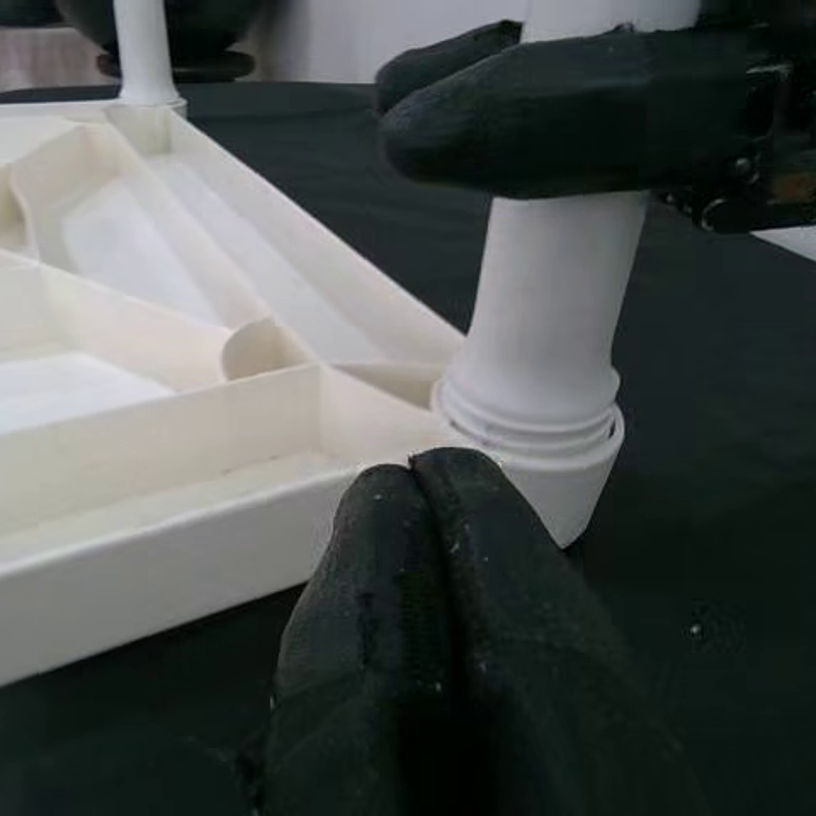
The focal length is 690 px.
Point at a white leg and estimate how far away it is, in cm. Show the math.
Position in the image: (136, 33)
Edges: (120, 54), (169, 51)
Apparent size = √((169 − 120)² + (54 − 51)²) = 49 px
True size ≈ 3.8 cm
Distance = focal length × true size ÷ apparent size = 690 × 3.8 ÷ 49 = 53.5 cm
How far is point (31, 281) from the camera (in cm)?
29.2
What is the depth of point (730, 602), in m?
0.196
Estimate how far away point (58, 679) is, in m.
0.169
